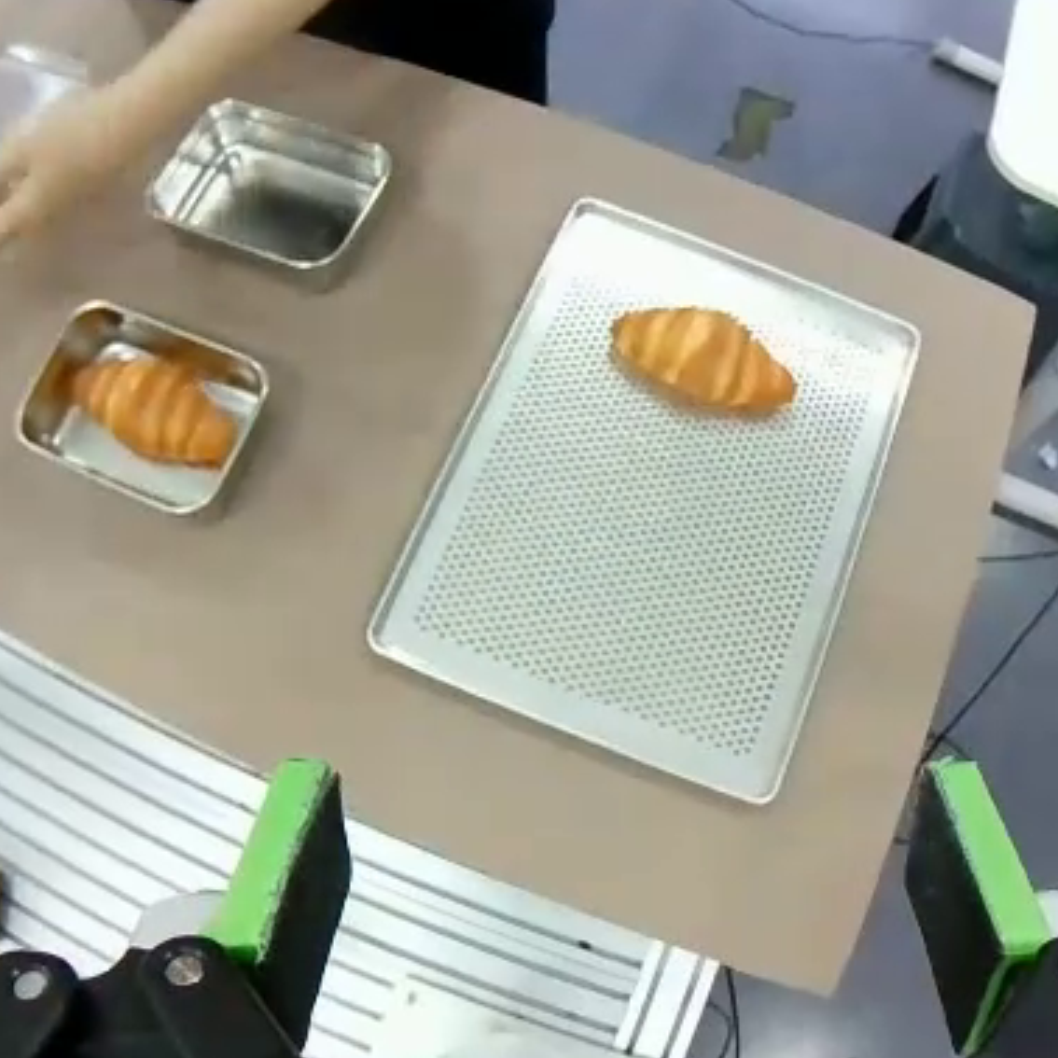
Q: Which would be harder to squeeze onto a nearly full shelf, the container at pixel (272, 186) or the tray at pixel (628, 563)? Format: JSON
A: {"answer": "the tray"}
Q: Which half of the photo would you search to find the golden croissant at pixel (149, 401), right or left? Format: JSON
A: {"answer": "left"}
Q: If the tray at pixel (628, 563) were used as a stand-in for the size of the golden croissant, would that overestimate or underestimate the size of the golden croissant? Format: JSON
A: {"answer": "overestimate"}
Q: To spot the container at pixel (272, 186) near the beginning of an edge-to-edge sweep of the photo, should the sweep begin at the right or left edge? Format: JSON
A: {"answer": "left"}
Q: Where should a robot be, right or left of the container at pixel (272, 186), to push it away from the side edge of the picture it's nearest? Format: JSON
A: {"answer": "left"}
